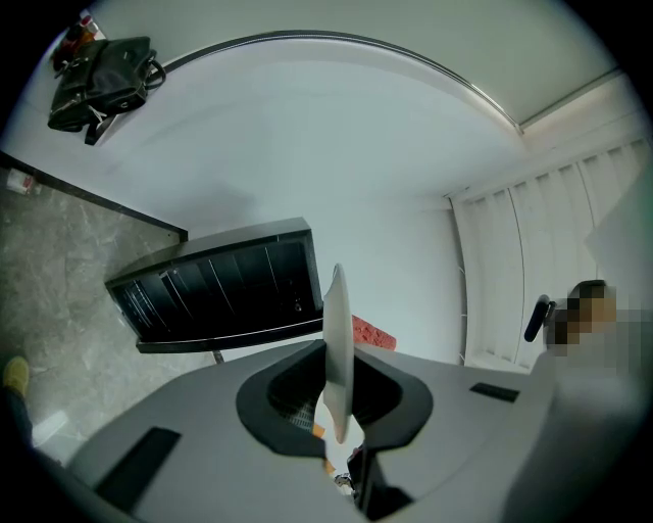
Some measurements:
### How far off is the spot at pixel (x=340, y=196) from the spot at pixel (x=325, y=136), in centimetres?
66.7 centimetres

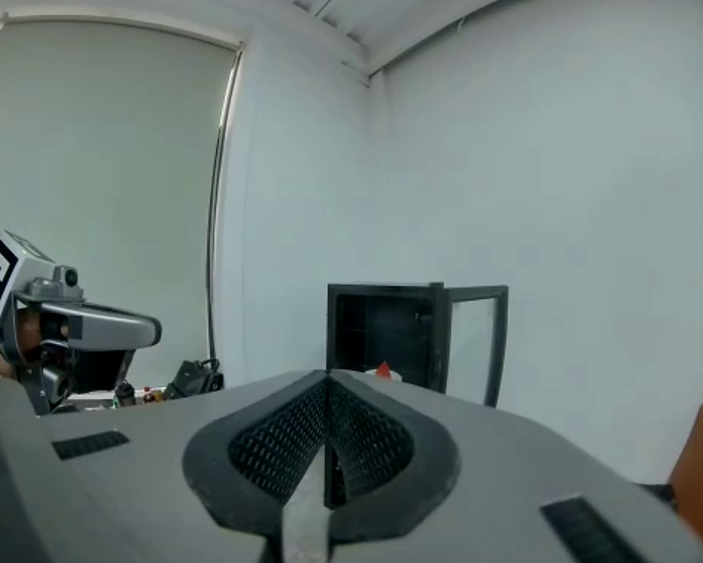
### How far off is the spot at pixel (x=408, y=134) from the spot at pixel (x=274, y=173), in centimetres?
93.8 centimetres

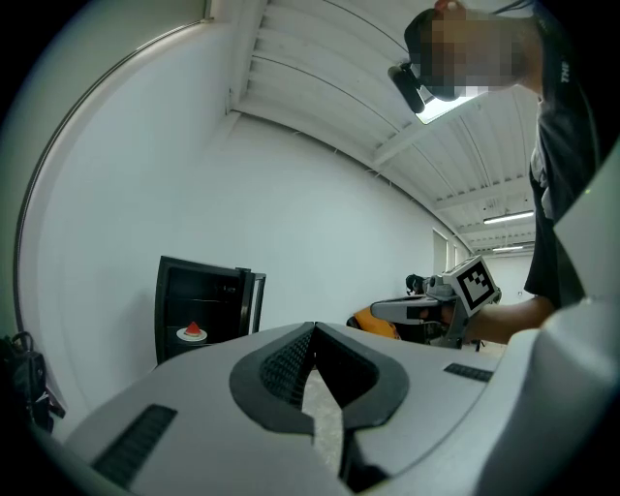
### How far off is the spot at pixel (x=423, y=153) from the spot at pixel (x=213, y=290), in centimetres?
285.3 centimetres

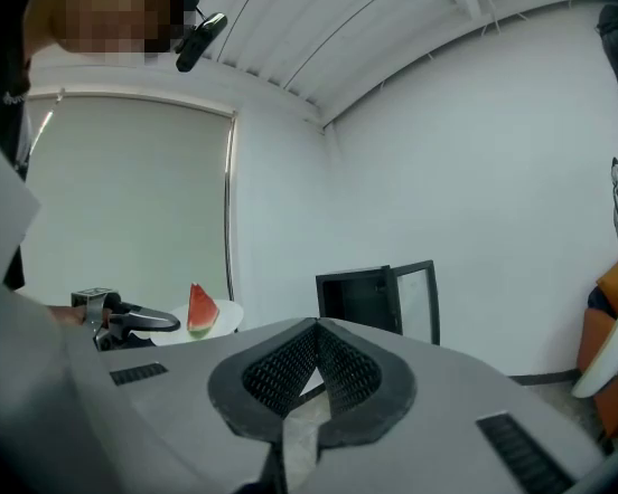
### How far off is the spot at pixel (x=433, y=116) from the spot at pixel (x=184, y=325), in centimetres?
179.1 centimetres

